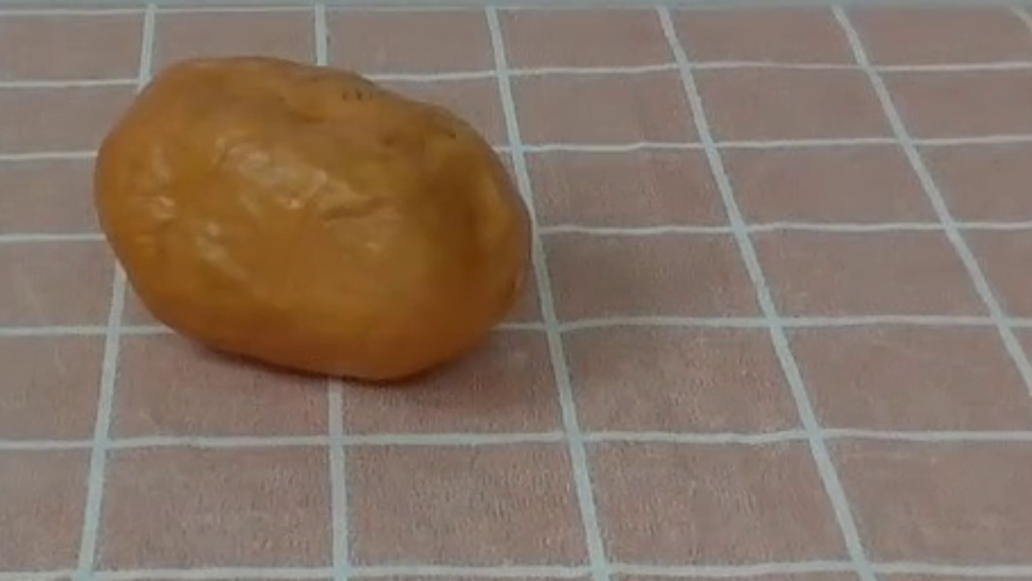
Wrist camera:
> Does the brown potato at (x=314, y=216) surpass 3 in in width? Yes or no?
No.
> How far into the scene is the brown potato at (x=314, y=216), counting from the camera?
36.4 cm.
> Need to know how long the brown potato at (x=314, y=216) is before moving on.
8.4 cm.
